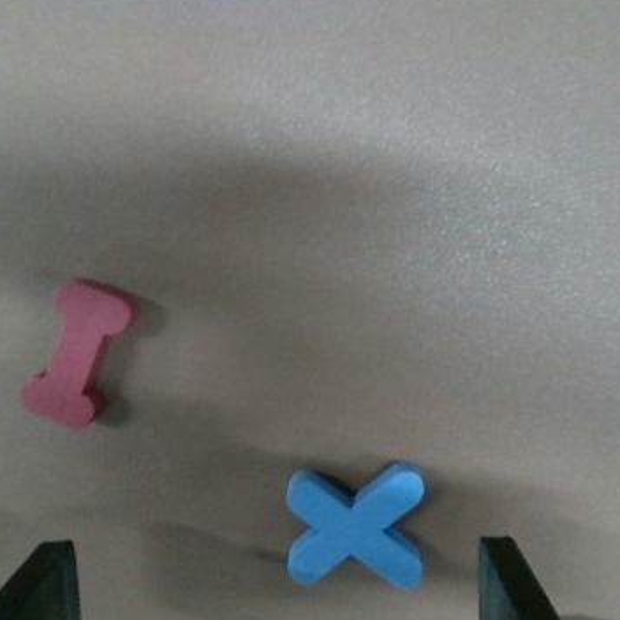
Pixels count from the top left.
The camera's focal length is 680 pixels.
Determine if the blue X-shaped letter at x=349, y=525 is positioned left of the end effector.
No.
